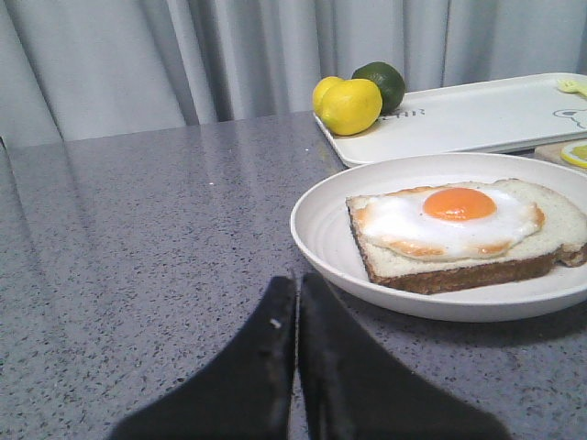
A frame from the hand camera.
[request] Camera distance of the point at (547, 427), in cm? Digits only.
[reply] 16.5
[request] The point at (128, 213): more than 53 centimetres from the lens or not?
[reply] No.
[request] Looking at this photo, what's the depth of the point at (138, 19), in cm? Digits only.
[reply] 63.4
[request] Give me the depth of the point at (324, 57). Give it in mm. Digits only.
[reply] 710
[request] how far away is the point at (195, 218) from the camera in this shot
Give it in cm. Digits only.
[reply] 38.0
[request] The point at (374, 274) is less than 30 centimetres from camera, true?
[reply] Yes.
